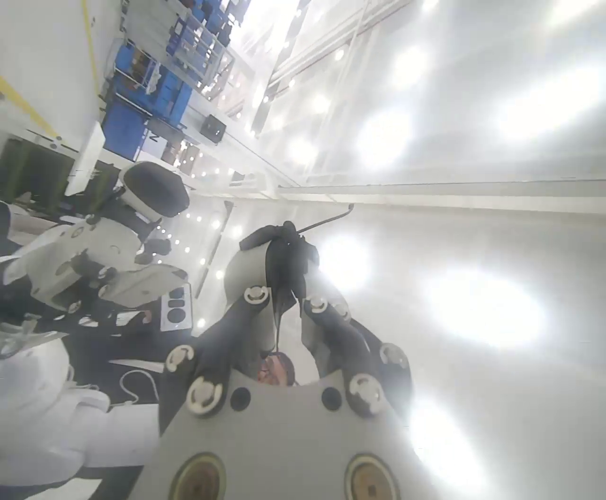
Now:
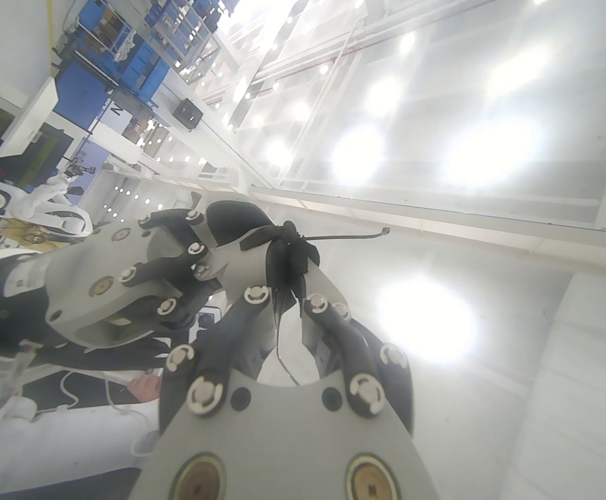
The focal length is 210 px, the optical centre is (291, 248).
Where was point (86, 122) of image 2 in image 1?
[131, 153]
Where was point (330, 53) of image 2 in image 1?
[345, 36]
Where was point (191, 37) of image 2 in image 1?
[207, 55]
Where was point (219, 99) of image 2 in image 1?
[240, 108]
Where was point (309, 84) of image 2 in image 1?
[325, 74]
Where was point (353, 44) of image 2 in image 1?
[369, 20]
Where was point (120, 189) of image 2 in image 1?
hidden
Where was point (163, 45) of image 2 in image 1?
[184, 70]
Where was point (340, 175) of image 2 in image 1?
[368, 162]
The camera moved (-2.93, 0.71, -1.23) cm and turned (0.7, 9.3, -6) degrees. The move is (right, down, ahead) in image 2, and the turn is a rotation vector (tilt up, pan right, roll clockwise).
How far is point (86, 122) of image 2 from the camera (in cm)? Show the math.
Match in image 1: (131, 153)
Lens distortion: small
With the camera's turn undone = (131, 153) rotated by (-0.7, -9.3, 6) degrees = (84, 122)
Shift in x = 84 − 86 = -2 px, too small to triangulate
Estimated depth ≈ 382.2 cm
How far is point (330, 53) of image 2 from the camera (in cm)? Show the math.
Match in image 1: (345, 36)
Lens distortion: small
With the camera's turn undone = (345, 36) rotated by (-0.7, -9.3, 6) degrees = (330, 53)
Shift in x = 330 − 330 = 0 px, too small to triangulate
Estimated depth ≈ 535.5 cm
